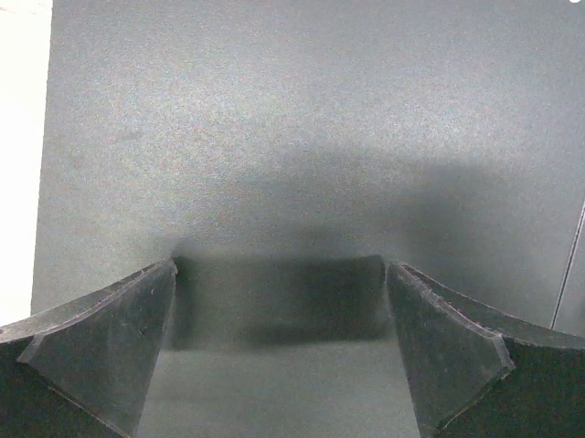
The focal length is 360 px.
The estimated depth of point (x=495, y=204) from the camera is 14.8 cm.
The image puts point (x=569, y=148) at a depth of 14.4 cm.
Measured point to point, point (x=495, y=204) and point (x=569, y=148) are 3.7 cm apart.
